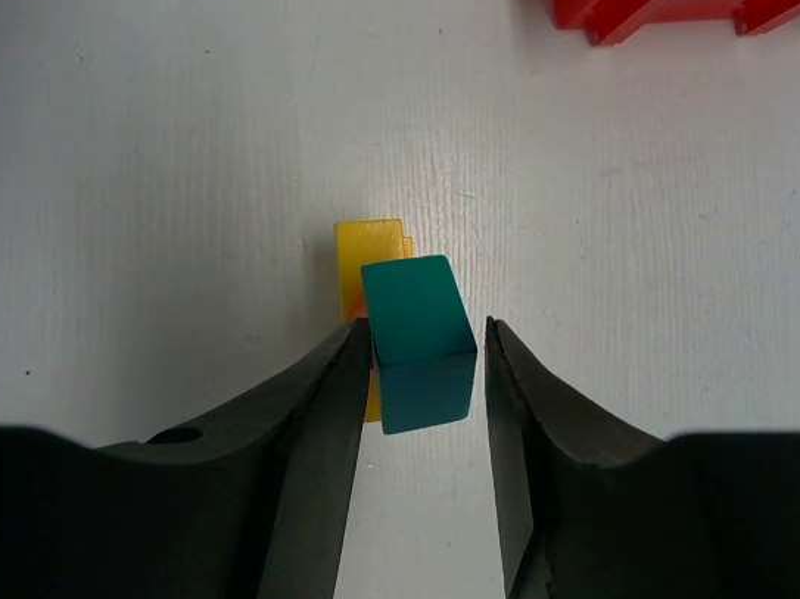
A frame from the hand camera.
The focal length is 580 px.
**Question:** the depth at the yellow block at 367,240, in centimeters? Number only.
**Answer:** 21.3

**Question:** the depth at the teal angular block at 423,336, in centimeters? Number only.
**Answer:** 13.8

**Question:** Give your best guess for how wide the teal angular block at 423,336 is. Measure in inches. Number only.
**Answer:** 0.9

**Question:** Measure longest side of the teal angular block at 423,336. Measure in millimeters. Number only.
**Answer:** 44

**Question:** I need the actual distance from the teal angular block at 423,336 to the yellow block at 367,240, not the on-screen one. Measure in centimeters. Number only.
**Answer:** 8.3

